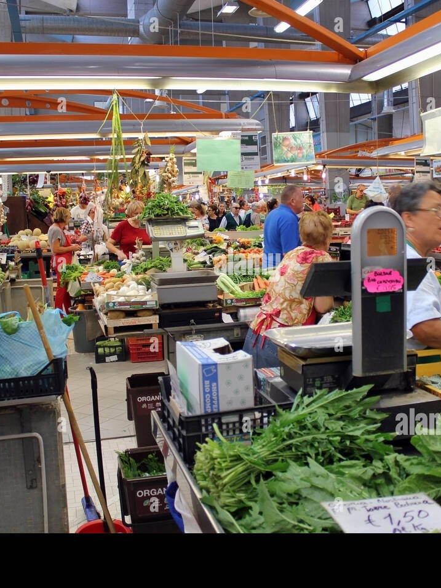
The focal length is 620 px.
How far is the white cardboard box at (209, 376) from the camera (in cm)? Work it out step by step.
Endpoints: (174, 375), (253, 375)
Physical size ≈ 29.3 cm
Size in the image = 253 - 174 = 79 px
Depth = focal length · physical size / size in the image = 620 · 29.3 / 79 = 229.9 cm
